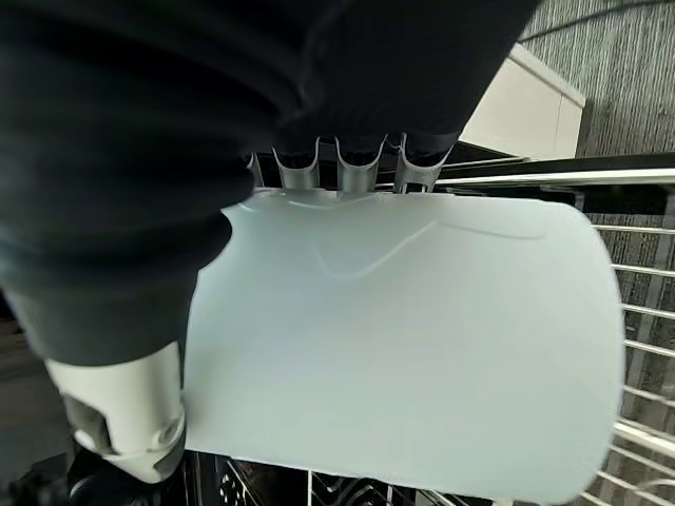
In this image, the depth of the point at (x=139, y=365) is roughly 0.072 m.
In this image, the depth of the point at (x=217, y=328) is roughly 0.103 m.
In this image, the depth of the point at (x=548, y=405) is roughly 0.091 m.
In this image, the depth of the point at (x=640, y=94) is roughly 0.606 m.
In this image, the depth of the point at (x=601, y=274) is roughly 0.091 m.
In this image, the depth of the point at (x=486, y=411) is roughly 0.094 m.
